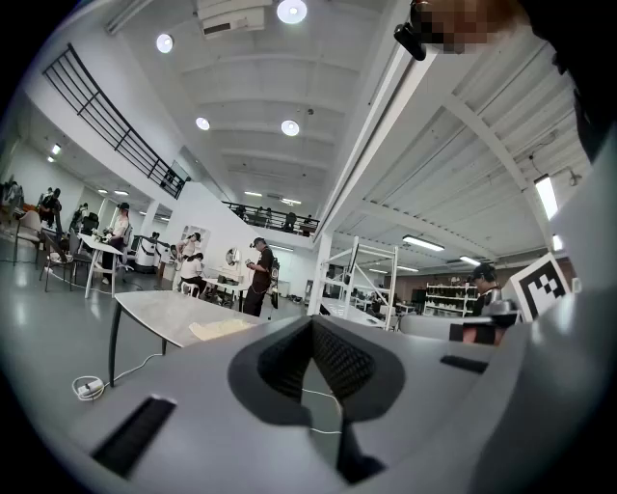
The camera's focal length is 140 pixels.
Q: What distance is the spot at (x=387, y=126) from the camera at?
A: Roughly 961 millimeters.
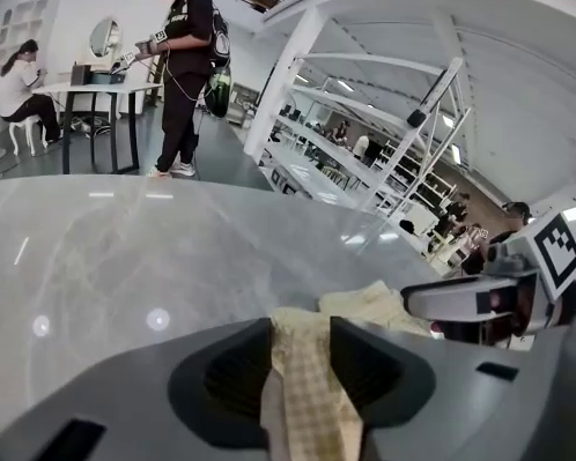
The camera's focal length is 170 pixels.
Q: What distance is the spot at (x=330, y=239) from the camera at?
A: Roughly 264 millimeters.
